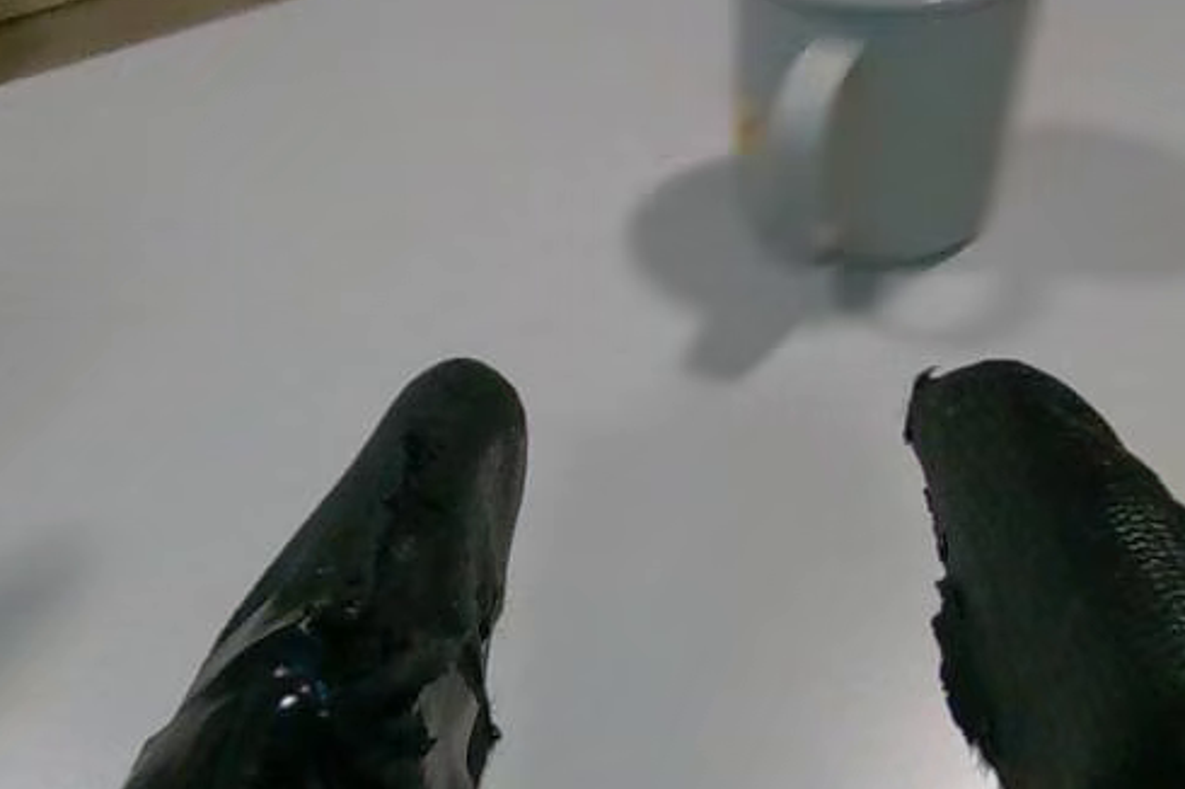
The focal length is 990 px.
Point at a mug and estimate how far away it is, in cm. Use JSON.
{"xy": [874, 66], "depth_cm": 23.1}
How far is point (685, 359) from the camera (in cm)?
25.3
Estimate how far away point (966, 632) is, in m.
0.08
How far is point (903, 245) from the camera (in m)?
0.27
